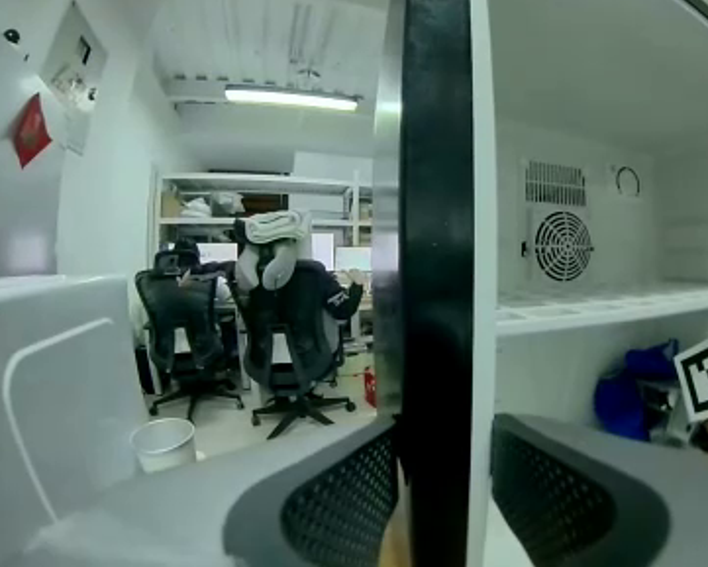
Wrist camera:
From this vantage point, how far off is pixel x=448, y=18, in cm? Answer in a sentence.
The estimated depth of pixel x=448, y=18 from the camera is 8.1cm.
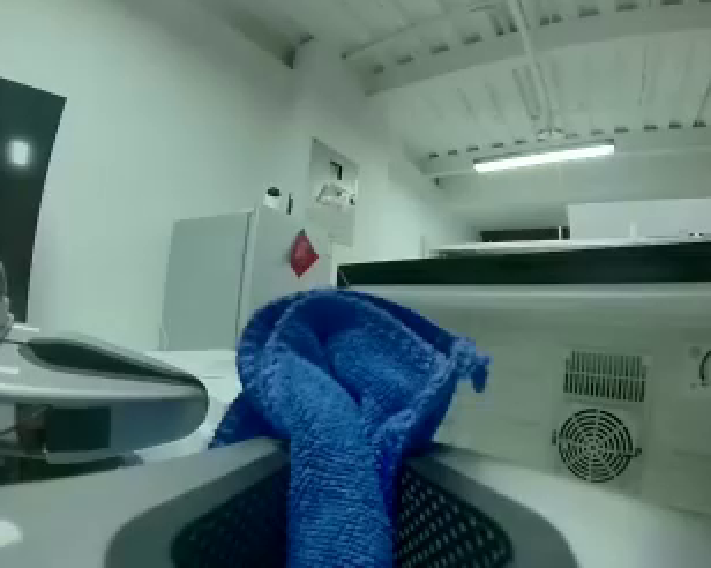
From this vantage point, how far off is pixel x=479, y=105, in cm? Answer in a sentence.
The estimated depth of pixel x=479, y=105 from the camera is 269.0cm.
